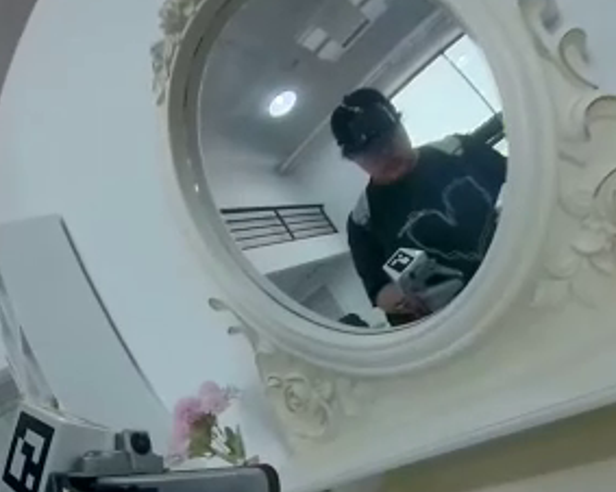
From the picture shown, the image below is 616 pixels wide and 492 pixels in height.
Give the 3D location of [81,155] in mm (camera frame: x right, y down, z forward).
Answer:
(-644, -290, 898)

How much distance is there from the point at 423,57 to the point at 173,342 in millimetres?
747

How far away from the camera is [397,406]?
1.311 feet

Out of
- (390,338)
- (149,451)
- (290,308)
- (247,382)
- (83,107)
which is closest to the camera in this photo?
(149,451)

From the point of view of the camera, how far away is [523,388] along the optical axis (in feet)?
0.836

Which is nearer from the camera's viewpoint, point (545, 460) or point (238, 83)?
point (545, 460)

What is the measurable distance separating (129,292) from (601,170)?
98.0 centimetres

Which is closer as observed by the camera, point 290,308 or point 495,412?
point 495,412

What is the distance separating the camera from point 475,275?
329mm

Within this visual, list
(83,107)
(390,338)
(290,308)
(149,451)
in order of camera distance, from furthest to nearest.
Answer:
(83,107), (290,308), (390,338), (149,451)

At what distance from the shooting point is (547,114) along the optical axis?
10.65 inches

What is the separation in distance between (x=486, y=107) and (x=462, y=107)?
0.093 ft

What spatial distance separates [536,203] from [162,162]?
580 millimetres

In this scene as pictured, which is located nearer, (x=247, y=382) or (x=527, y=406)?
(x=527, y=406)

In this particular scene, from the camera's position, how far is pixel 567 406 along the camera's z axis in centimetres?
18.6

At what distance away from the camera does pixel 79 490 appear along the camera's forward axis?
0.139m

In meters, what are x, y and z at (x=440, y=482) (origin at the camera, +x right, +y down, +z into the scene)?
(0.167, 0.290, 0.319)

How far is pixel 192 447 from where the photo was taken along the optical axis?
0.478 m

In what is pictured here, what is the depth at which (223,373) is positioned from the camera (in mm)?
645

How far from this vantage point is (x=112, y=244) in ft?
2.819

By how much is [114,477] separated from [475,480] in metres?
0.367

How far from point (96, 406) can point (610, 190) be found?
112.9cm

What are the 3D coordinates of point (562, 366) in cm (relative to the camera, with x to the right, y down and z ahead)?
(24.3, 10.1, 24.4)
